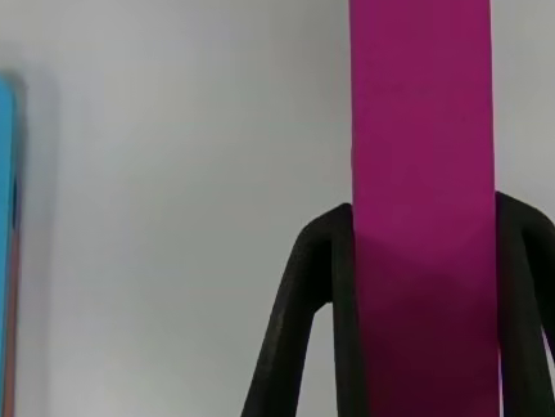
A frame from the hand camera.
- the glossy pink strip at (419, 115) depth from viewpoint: 0.123 m
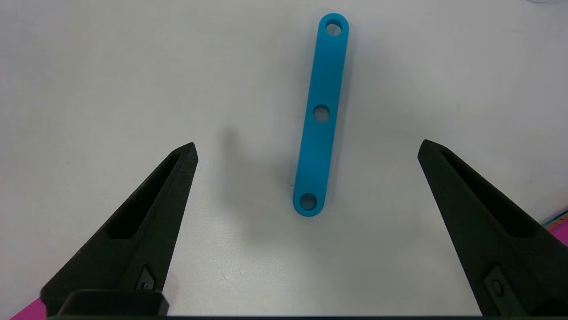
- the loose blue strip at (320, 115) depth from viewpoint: 0.167 m
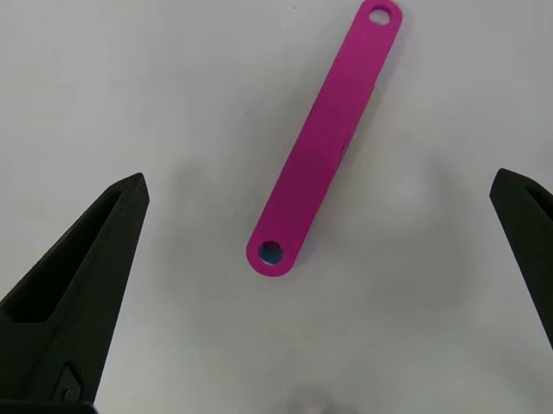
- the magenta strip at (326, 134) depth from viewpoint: 0.179 m
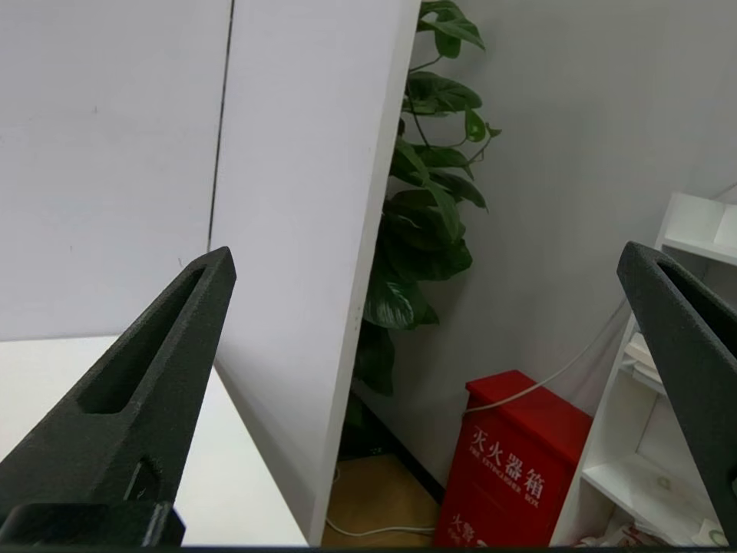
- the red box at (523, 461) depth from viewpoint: 1.108 m
